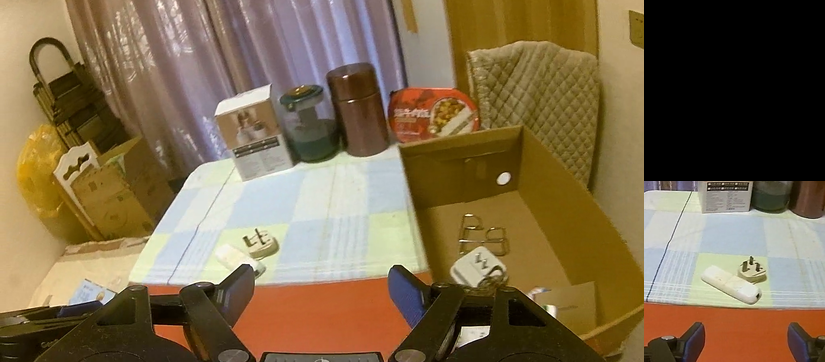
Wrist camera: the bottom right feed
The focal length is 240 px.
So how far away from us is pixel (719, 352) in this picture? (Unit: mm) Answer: It's 343 mm away.
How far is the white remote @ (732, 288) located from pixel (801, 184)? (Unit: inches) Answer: My estimate is 15.5 in.
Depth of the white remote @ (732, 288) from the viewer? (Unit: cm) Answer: Estimated at 42.1 cm.
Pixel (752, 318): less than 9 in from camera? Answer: No.
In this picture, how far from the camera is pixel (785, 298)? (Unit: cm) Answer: About 43.2 cm.
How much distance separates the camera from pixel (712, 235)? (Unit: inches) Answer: Pixel (712, 235) sits about 22.3 in away.
